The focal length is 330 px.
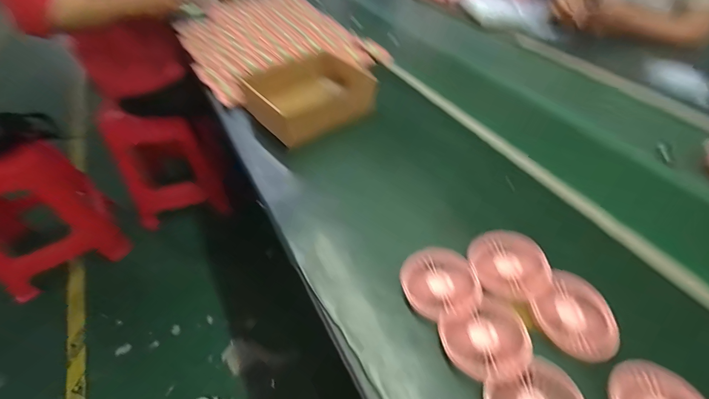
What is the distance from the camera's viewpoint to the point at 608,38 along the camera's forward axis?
3.659 feet

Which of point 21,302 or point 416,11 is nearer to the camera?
point 21,302

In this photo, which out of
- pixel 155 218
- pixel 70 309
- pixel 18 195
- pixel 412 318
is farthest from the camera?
pixel 155 218

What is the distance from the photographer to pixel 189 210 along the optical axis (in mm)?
1298

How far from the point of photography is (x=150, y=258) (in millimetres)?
1199

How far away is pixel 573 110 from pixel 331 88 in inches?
40.30

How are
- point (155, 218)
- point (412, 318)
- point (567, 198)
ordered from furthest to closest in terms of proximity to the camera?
point (155, 218) → point (567, 198) → point (412, 318)

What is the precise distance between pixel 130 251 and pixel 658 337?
1.455 meters

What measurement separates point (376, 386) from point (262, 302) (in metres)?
0.911

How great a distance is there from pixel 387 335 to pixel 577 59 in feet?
3.600

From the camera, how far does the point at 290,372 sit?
989 mm

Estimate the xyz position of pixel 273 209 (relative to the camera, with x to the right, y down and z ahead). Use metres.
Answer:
(-0.125, 0.015, 0.507)

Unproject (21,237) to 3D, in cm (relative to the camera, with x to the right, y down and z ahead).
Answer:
(-105.3, 12.0, 103.6)

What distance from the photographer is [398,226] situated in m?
0.591

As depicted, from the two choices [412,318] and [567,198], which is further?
[567,198]

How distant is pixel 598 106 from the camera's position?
116.0 cm

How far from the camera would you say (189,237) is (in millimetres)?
1266

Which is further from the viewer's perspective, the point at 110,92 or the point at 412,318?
the point at 110,92

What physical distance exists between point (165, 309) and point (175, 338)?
0.107 meters

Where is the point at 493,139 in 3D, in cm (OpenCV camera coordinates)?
(25.5, -11.0, 60.2)

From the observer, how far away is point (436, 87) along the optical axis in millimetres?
1396

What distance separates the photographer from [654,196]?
531 mm

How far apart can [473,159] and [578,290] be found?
0.968 ft
